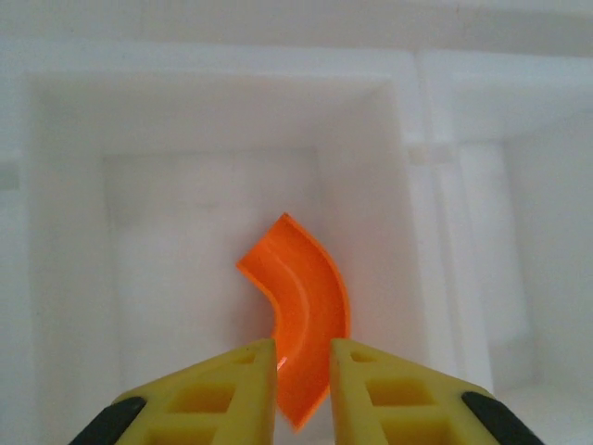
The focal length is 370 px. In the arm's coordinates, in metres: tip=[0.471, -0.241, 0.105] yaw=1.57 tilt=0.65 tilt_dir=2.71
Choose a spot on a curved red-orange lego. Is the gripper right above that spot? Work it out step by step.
Curved red-orange lego: pixel (301, 297)
Where the gripper would land: (251, 319)
Error right in the image ~ 0.015 m
Error up in the image ~ 0.012 m
Image right, in the arm's axes = (cos(yaw), sin(yaw)) = (cos(1.57), sin(1.57)) = (0.001, 1.000)
Image up, in the arm's axes = (-sin(yaw), cos(yaw)) = (-1.000, 0.001)
Move = error right * image right + error up * image up = 0.015 * (0.001, 1.000) + 0.012 * (-1.000, 0.001) = (-0.012, 0.015) m
New position = tip + move = (0.471, -0.241) + (-0.012, 0.015) = (0.459, -0.226) m
Length of the move = sqrt((-0.012)**2 + 0.015**2) = 0.019 m
Lined up (within 0.02 m)? 0.019 < 0.02, so yes
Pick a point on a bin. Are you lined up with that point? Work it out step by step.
Bin: pixel (398, 185)
Where the gripper would land: (251, 319)
Error right in the image ~ 0.036 m
Error up in the image ~ 0.049 m
Image right, in the arm's axes = (cos(yaw), sin(yaw)) = (cos(1.57), sin(1.57)) = (0.001, 1.000)
Image up, in the arm's axes = (-sin(yaw), cos(yaw)) = (-1.000, 0.001)
Move = error right * image right + error up * image up = 0.036 * (0.001, 1.000) + 0.049 * (-1.000, 0.001) = (-0.049, 0.036) m
New position = tip + move = (0.471, -0.241) + (-0.049, 0.036) = (0.422, -0.205) m
Length of the move = sqrt((-0.049)**2 + 0.036**2) = 0.061 m
Lined up (within 0.02 m)? 0.061 >= 0.02, so no
